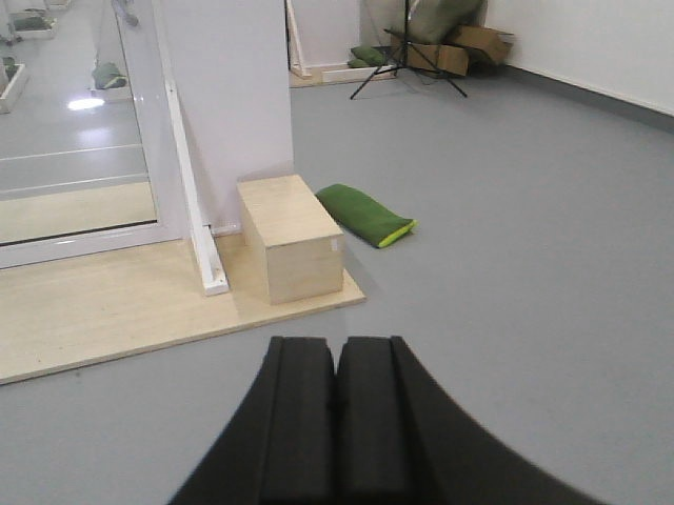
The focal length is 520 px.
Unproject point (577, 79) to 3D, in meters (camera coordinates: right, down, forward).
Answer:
(1.625, -1.068, 3.553)

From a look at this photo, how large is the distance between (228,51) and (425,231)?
0.964 metres

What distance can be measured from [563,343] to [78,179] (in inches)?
61.05

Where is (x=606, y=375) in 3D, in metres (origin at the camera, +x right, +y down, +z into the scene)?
(0.686, 0.353, 1.343)

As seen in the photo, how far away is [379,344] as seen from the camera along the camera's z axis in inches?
5.20

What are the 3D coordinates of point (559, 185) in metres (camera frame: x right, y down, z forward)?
(1.009, -0.233, 2.378)

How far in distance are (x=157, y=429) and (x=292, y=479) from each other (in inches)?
49.00

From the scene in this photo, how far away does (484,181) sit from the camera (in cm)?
243.5

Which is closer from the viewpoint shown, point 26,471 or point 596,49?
point 26,471

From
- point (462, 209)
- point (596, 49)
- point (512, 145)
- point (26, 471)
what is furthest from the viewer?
point (596, 49)

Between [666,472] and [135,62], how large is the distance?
174.2cm

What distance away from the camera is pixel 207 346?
143.9 cm

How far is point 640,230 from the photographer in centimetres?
201.1

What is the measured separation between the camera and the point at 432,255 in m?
1.859

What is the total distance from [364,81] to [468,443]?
4.138 metres

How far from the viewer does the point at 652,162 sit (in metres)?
2.621

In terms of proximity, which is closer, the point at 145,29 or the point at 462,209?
the point at 145,29

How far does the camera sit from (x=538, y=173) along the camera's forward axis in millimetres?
2517

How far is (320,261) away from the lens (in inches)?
61.27

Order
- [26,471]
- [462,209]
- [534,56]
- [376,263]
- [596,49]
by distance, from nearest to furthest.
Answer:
[26,471] → [376,263] → [462,209] → [596,49] → [534,56]

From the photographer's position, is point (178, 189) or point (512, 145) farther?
point (512, 145)

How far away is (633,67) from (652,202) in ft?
4.398

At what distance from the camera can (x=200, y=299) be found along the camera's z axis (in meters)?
1.593
